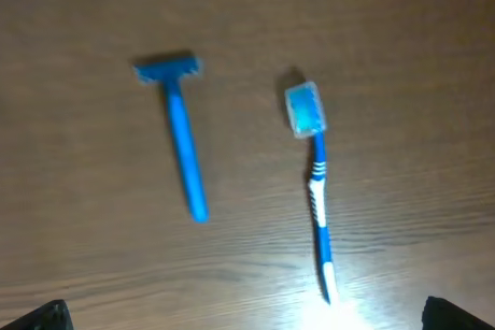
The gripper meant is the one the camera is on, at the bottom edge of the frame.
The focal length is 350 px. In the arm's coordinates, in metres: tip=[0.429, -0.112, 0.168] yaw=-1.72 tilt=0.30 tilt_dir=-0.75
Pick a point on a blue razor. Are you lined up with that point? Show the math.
Blue razor: pixel (178, 134)
Going straight down, the gripper lands at: (200, 199)
Offset right in the image: about -0.014 m
Offset up in the image: about 0.046 m
Image right, in the arm's axes = (cos(yaw), sin(yaw)) = (cos(-1.72), sin(-1.72)) = (-0.149, -0.989)
Image up, in the arm's axes = (-sin(yaw), cos(yaw)) = (0.989, -0.149)
Move = offset right * image right + offset up * image up = -0.014 * (-0.149, -0.989) + 0.046 * (0.989, -0.149) = (0.048, 0.007) m
New position = tip + move = (0.429, -0.112) + (0.048, 0.007) = (0.477, -0.105) m
Length of the move = sqrt(0.048^2 + 0.007^2) = 0.049 m
Lined up (within 0.02 m)? 0.049 >= 0.02, so no
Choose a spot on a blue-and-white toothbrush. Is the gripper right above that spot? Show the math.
Blue-and-white toothbrush: pixel (315, 183)
Going straight down, the gripper lands at: (200, 199)
Offset right in the image: about 0.088 m
Offset up in the image: about 0.010 m
Image right, in the arm's axes = (cos(yaw), sin(yaw)) = (cos(-1.72), sin(-1.72)) = (-0.149, -0.989)
Image up, in the arm's axes = (-sin(yaw), cos(yaw)) = (0.989, -0.149)
Move = offset right * image right + offset up * image up = 0.088 * (-0.149, -0.989) + 0.010 * (0.989, -0.149) = (-0.003, -0.089) m
New position = tip + move = (0.429, -0.112) + (-0.003, -0.089) = (0.426, -0.201) m
Length of the move = sqrt((-0.003)^2 + (-0.089)^2) = 0.089 m
Lined up (within 0.02 m)? 0.089 >= 0.02, so no
